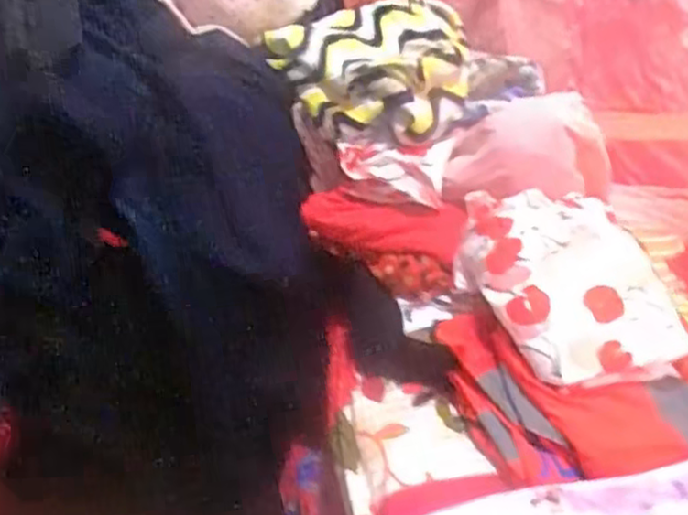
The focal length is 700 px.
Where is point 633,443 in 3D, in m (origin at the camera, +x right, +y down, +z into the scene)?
(0.235, 0.152, 0.587)

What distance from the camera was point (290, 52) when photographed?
2.472 ft

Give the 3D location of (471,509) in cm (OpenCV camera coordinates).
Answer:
(9.9, 19.8, 55.7)

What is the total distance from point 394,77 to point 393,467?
14.27 inches

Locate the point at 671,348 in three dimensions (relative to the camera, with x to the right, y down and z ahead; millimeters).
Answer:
(281, 78, 620)

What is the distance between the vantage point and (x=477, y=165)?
67.1 centimetres

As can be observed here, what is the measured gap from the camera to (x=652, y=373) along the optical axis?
609 millimetres

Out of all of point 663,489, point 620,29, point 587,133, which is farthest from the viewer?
point 620,29

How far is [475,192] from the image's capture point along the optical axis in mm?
657

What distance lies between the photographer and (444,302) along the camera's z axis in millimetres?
662

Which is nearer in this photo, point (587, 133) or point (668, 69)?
point (587, 133)

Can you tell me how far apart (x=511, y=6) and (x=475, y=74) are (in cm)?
55.6

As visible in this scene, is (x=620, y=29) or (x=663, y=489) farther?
(x=620, y=29)

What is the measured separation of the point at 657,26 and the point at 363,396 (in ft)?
3.639

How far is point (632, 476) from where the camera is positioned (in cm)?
57.6

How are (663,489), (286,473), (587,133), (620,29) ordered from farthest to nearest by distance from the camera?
1. (620,29)
2. (286,473)
3. (587,133)
4. (663,489)

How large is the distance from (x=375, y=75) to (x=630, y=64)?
0.798 meters

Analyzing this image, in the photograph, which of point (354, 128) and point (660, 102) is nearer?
point (354, 128)

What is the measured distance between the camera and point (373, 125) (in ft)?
2.289

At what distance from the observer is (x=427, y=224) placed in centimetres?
68.0

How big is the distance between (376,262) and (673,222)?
490 mm

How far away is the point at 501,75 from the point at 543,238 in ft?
0.651

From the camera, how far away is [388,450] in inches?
23.98
